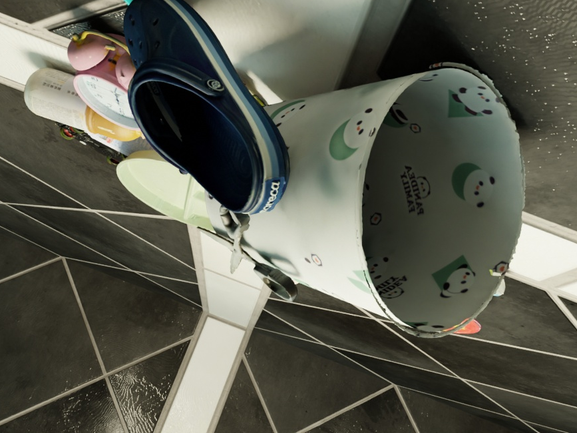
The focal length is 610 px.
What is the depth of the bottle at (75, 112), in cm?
83.3
